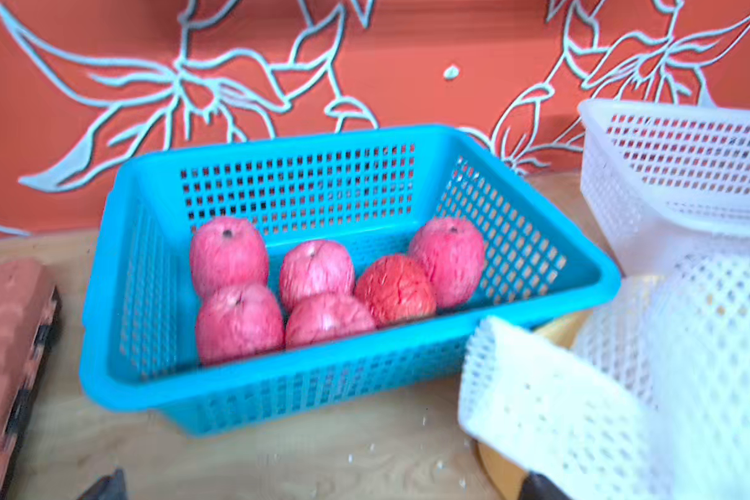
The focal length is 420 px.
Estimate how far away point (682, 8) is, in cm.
54.4
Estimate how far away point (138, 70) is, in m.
0.432
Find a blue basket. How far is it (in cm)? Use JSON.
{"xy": [354, 189], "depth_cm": 45.8}
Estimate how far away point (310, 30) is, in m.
0.450
